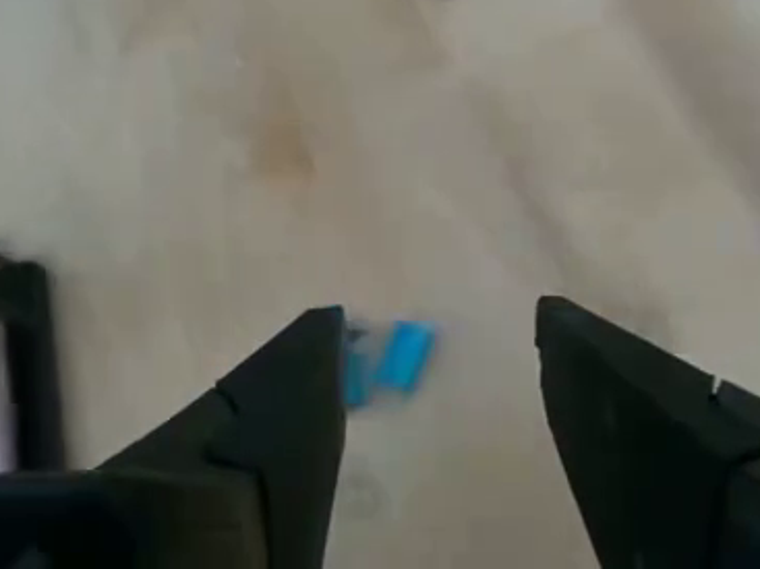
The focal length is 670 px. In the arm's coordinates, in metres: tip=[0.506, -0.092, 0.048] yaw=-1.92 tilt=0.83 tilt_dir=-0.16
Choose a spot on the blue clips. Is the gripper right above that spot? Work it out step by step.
Blue clips: pixel (390, 356)
Where the gripper would land: (465, 386)
Gap right in the picture ~ -0.016 m
Gap up in the picture ~ 0.007 m
Picture right, in the arm's axes = (cos(yaw), sin(yaw)) = (cos(-1.92), sin(-1.92)) = (-0.342, -0.940)
Picture up, in the arm's axes = (-sin(yaw), cos(yaw)) = (0.940, -0.342)
Move = gap right * picture right + gap up * picture up = -0.016 * (-0.342, -0.940) + 0.007 * (0.940, -0.342) = (0.012, 0.013) m
Target = tip + move = (0.506, -0.092) + (0.012, 0.013) = (0.518, -0.079) m
Distance to move = sqrt(0.012**2 + 0.013**2) = 0.018 m
Lined up (within 0.02 m)? 0.018 < 0.02, so yes
